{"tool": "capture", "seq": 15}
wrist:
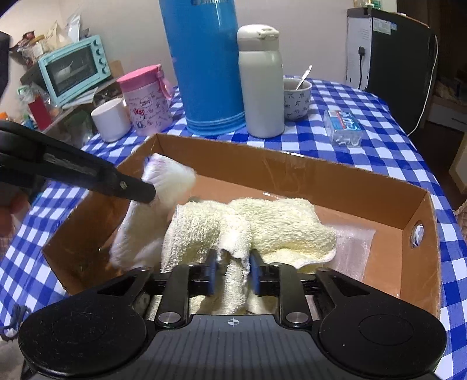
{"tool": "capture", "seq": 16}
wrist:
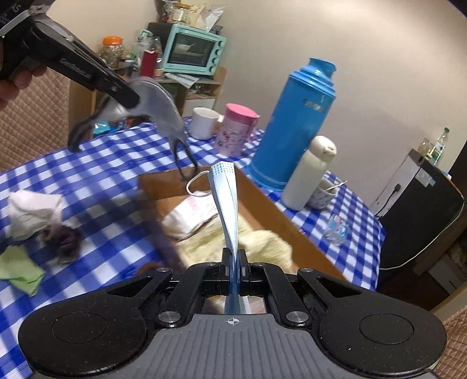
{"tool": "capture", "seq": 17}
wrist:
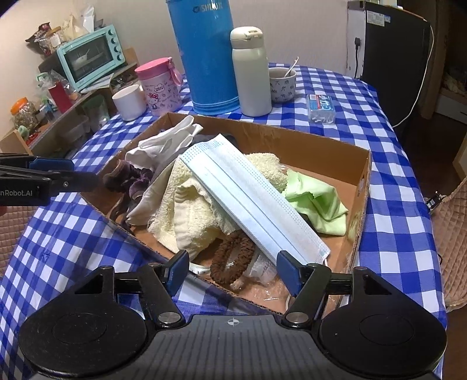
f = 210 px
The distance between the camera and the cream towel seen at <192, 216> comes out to 0.217 metres.
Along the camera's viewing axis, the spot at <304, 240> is 0.206 metres out.
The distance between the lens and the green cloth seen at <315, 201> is 0.227 metres.
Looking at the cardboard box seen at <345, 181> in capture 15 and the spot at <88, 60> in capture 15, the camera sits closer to the cardboard box seen at <345, 181> in capture 15.
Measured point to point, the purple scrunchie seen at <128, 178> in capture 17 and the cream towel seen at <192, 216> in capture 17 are 0.123 metres apart.
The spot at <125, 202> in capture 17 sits 0.302 metres from the camera.
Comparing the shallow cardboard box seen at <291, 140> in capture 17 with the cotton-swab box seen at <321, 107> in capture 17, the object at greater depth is the cotton-swab box.
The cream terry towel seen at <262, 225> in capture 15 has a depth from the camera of 0.145 metres.
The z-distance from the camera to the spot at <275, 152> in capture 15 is 0.217 metres.
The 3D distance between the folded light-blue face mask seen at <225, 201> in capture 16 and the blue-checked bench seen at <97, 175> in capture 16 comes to 0.378 metres.
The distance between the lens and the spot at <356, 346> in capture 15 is 0.040 metres.
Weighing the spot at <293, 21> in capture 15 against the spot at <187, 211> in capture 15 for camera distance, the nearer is the spot at <187, 211> in capture 15.
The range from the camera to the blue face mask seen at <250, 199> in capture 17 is 0.200 metres.
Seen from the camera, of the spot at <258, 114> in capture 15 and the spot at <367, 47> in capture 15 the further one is the spot at <367, 47> in capture 15.
